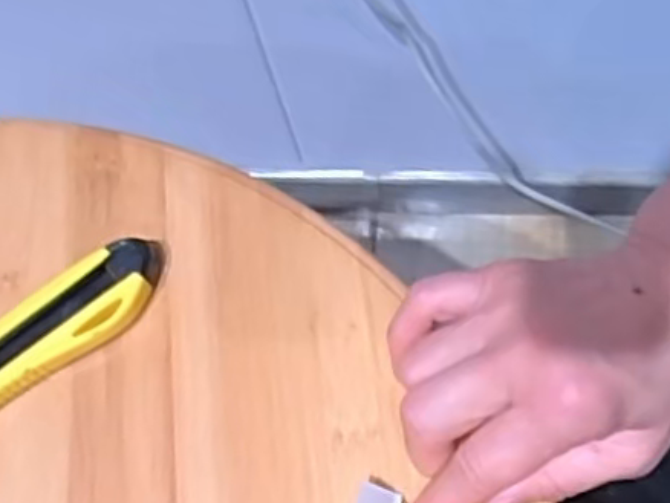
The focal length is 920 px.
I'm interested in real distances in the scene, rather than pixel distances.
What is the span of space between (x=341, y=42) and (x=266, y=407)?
40.9 centimetres

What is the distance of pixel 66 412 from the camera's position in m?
0.402

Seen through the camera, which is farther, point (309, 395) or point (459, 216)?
point (459, 216)

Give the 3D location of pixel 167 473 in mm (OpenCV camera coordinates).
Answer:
(-66, 89, 386)

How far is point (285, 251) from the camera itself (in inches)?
16.40

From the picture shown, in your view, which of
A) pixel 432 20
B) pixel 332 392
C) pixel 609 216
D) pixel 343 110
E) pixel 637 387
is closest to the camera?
pixel 637 387

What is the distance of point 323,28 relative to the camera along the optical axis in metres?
0.710

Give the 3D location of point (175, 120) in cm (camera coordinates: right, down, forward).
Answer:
(-14.8, -12.4, 87.3)

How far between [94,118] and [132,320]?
505mm

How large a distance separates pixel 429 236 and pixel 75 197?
572mm

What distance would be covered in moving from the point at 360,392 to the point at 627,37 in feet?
1.410

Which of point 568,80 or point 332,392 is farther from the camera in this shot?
point 568,80

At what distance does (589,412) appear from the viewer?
1.007ft

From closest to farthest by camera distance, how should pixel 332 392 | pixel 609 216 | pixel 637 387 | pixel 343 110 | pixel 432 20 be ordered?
pixel 637 387 < pixel 332 392 < pixel 432 20 < pixel 343 110 < pixel 609 216

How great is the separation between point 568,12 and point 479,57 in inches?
3.35

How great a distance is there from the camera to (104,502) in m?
0.385

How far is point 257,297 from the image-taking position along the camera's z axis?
0.410m

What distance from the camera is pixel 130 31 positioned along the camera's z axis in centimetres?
77.5

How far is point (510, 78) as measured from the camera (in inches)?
29.41

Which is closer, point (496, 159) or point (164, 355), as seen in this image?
point (164, 355)

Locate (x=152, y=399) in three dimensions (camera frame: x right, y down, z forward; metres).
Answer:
(-0.075, 0.061, 0.399)

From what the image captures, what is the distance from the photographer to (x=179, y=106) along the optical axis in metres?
0.854

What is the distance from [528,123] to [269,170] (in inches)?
10.82
